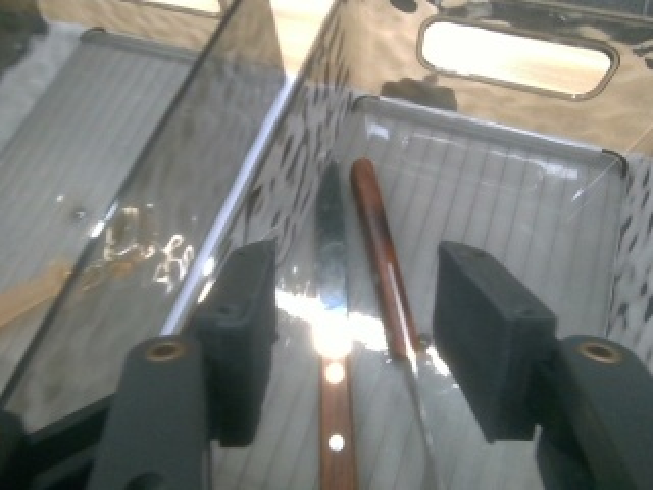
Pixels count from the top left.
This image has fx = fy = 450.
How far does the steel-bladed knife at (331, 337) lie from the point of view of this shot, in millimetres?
206 mm
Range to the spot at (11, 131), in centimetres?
26.9 cm
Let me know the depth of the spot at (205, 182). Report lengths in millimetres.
212 mm
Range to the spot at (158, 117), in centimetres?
26.6 cm
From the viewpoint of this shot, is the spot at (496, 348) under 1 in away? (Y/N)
N
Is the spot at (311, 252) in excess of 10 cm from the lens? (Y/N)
Y
